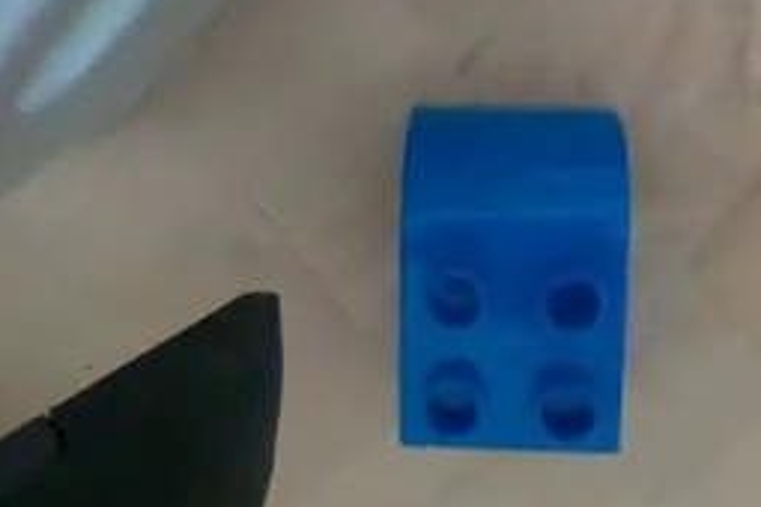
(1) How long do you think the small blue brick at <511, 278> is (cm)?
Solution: 4.9 cm
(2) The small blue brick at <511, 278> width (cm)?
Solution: 3.1 cm
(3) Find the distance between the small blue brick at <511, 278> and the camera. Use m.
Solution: 0.133 m
